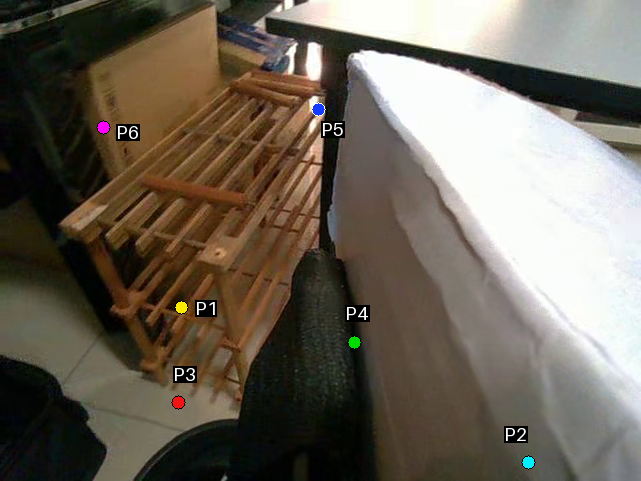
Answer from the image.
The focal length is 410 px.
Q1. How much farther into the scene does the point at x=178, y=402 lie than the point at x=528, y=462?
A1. 73.9 cm

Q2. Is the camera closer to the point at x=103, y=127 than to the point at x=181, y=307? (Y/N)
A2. Y

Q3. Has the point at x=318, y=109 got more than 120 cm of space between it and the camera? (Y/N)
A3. N

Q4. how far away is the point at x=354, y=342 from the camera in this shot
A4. 7.4 cm

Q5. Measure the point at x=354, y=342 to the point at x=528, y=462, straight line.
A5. 3.3 cm

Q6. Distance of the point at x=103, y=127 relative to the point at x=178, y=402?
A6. 52.2 cm

